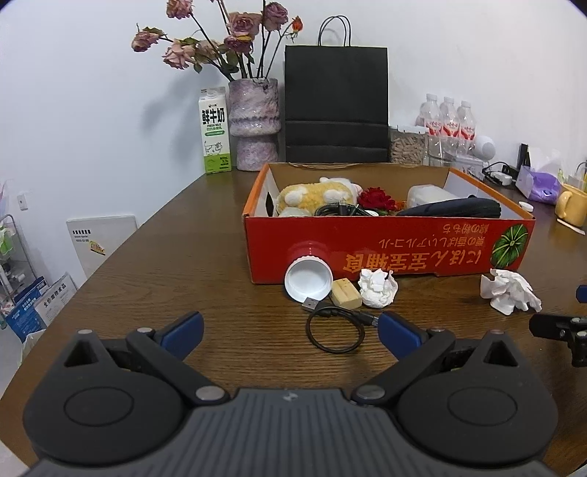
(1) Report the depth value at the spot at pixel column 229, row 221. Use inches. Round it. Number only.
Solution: 16
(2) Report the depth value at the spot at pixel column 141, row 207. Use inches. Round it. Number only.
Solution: 34
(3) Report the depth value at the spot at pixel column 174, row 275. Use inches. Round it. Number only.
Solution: 11
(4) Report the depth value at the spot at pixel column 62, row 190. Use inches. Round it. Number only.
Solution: 34
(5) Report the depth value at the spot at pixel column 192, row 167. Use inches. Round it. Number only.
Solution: 31
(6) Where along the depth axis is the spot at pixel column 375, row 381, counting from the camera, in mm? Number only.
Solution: 65
